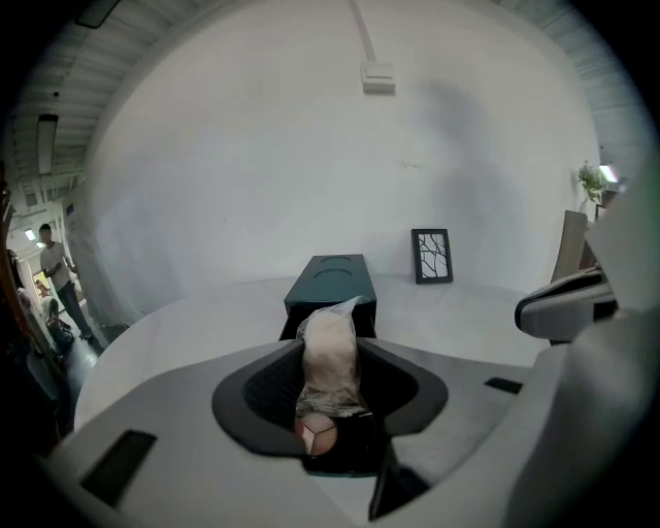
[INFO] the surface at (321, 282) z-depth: 30.2 centimetres
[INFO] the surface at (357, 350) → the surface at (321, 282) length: 21.7 centimetres
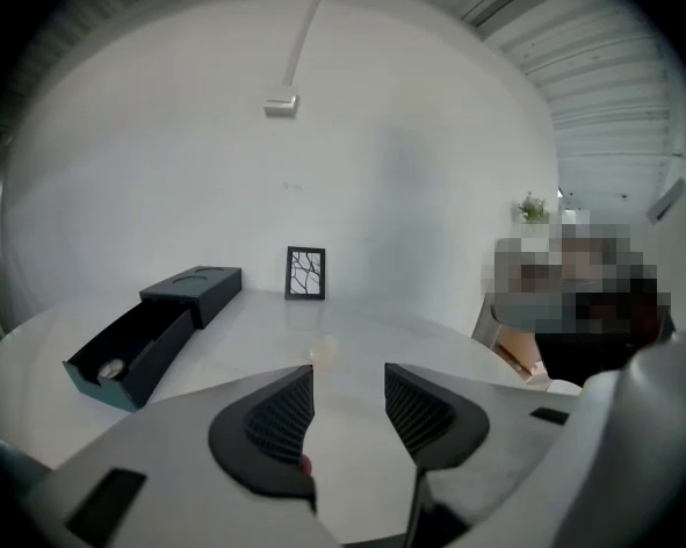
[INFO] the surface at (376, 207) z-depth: 53.2 centimetres
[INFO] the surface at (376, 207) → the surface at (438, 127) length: 42.5 centimetres
